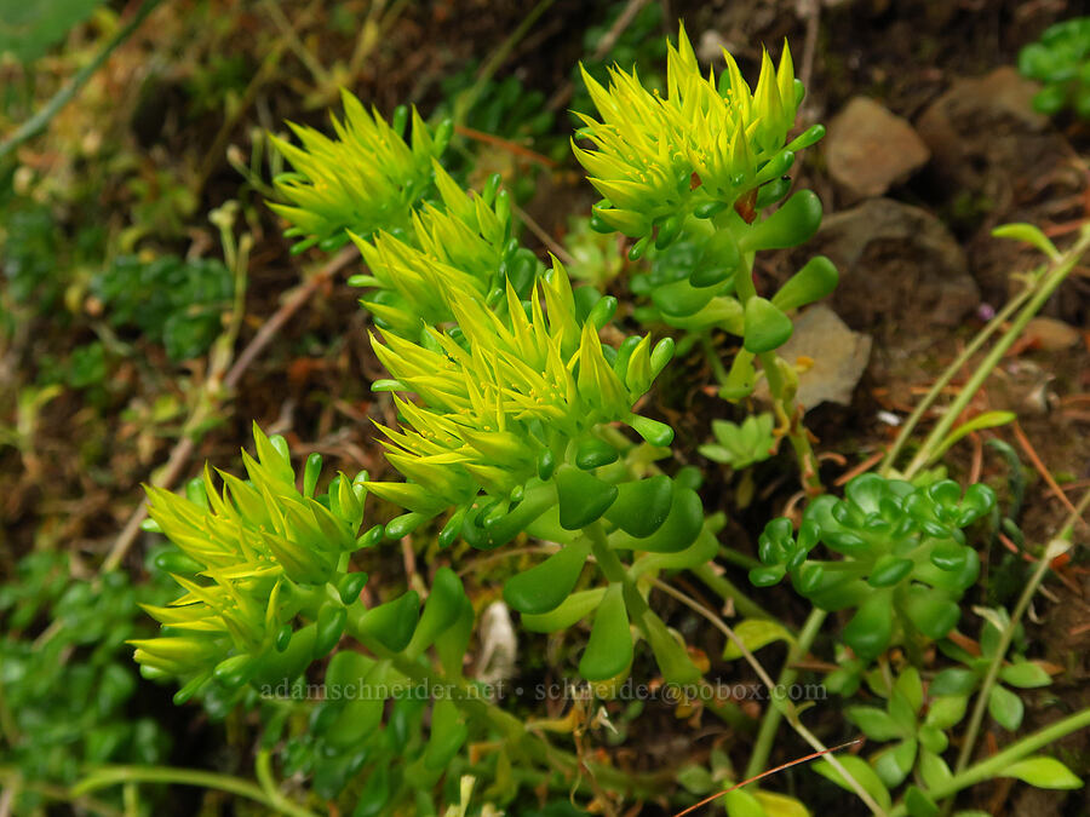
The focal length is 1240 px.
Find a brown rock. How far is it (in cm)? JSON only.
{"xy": [895, 268], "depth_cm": 20.6}
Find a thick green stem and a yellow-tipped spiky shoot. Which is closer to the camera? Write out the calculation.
Thick green stem: pixel (780, 395), depth ≈ 17.5 cm
Yellow-tipped spiky shoot: pixel (684, 138), depth ≈ 14.7 cm
Comparison: 14.7 < 17.5
Closer to the camera: yellow-tipped spiky shoot
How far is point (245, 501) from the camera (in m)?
0.147
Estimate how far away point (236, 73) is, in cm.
28.5
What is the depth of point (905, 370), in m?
0.201
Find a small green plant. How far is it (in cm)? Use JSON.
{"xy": [883, 557], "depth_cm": 16.0}
